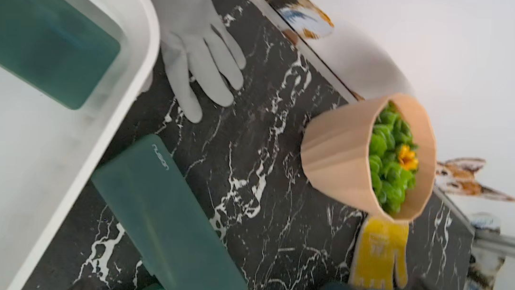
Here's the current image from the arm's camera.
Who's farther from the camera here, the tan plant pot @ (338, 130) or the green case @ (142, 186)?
The tan plant pot
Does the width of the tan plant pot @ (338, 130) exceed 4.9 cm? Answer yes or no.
Yes
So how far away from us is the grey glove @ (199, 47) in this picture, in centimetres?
33.1 cm
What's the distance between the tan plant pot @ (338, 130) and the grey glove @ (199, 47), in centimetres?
18.0 cm
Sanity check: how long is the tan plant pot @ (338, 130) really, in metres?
0.163 m
